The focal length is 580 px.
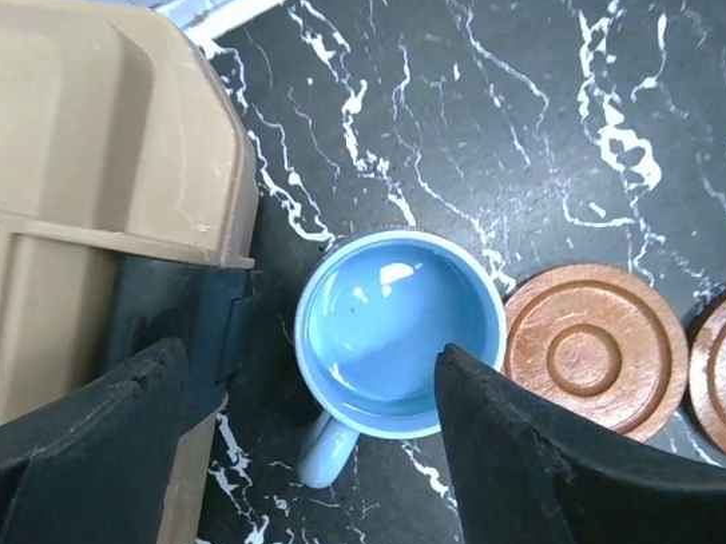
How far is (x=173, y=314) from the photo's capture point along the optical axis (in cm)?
14.9

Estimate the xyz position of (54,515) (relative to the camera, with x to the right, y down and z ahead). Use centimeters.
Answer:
(-4.0, 3.2, 7.1)

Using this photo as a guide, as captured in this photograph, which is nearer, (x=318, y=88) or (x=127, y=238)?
(x=127, y=238)

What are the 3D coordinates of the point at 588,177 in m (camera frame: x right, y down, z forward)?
(0.129, -0.055, 0.343)

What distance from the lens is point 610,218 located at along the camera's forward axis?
0.343 meters

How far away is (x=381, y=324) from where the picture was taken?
0.920ft

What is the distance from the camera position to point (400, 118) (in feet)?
1.137

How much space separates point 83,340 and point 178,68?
7.9cm

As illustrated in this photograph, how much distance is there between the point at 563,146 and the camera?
34.4cm

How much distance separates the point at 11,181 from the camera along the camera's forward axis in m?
0.133

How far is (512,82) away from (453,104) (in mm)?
36

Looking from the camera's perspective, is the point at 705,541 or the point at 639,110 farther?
the point at 639,110

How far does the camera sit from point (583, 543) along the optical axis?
0.068m

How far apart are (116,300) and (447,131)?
9.73 inches

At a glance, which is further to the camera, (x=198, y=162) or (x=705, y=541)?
(x=198, y=162)

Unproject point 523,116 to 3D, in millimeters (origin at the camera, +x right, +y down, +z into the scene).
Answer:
(92, -90, 345)

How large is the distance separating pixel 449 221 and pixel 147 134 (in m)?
0.219

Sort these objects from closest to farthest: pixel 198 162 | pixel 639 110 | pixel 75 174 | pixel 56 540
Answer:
1. pixel 56 540
2. pixel 75 174
3. pixel 198 162
4. pixel 639 110

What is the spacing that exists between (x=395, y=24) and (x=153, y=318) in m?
0.266

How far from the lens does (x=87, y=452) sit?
82 millimetres

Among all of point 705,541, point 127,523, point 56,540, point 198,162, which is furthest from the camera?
point 198,162

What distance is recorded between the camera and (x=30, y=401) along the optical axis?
0.440 ft

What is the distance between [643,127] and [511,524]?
311mm
